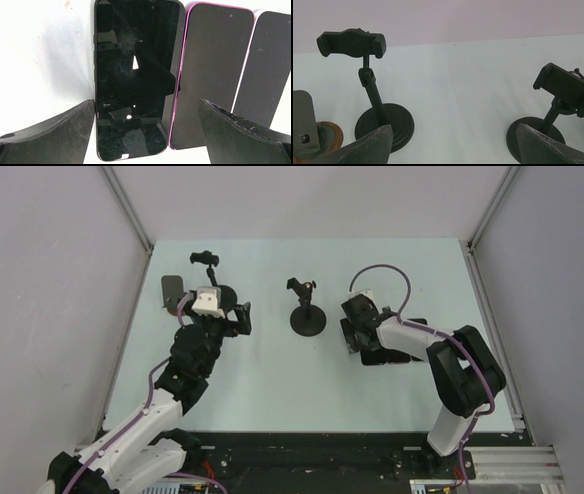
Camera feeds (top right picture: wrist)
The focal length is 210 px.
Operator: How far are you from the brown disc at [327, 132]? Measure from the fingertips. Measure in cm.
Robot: Approximately 35.7 cm.
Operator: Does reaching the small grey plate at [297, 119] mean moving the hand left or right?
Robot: Left.
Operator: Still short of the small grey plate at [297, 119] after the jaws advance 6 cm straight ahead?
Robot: Yes.
